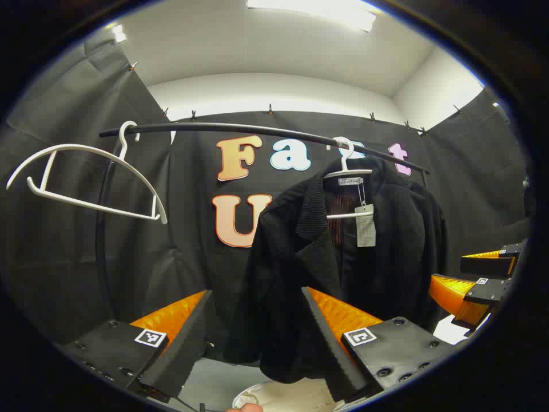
the black jacket near (349, 257) distance to camera: 34.4 centimetres
distance from camera to the spot at (254, 218): 94.3 centimetres
the spot at (219, 162) range from camera: 103.6 centimetres
the spot at (139, 191) depth (from camera): 74.4 centimetres
depth at the spot at (393, 190): 29.1 centimetres
the spot at (185, 220) camera distance: 99.4 centimetres
